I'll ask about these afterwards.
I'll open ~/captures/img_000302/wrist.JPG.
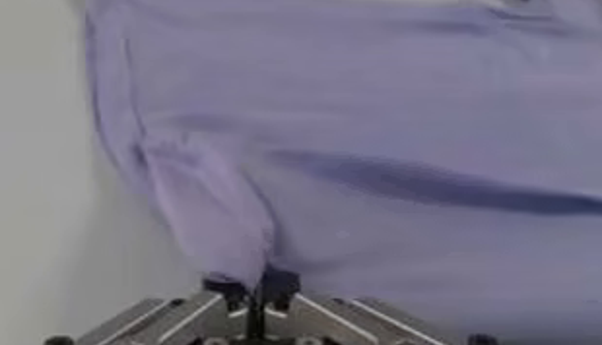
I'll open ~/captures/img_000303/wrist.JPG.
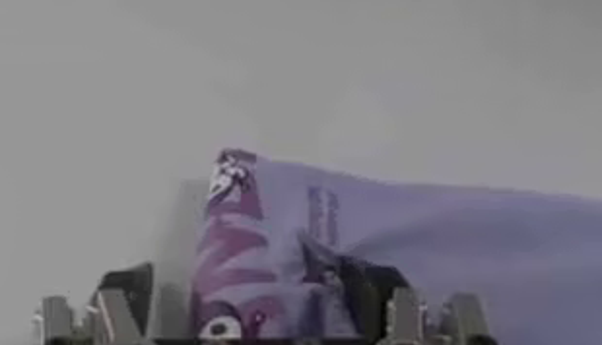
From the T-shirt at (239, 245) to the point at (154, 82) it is 14.0 cm.
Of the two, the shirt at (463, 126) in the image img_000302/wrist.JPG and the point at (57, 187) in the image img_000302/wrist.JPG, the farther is the shirt at (463, 126) in the image img_000302/wrist.JPG.
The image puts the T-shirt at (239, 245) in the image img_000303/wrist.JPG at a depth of 24.2 cm.
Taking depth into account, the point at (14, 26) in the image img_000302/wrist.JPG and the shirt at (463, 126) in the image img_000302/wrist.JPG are 26.6 cm apart.
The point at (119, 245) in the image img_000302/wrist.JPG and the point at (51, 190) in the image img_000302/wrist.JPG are 4.2 cm apart.
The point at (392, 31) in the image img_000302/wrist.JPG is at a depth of 43.8 cm.
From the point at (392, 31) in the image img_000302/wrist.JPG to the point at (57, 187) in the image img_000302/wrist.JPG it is 25.6 cm.
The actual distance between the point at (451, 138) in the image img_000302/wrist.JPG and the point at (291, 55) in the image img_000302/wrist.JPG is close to 10.5 cm.
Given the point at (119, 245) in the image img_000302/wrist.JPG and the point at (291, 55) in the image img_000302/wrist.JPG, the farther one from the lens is the point at (291, 55) in the image img_000302/wrist.JPG.
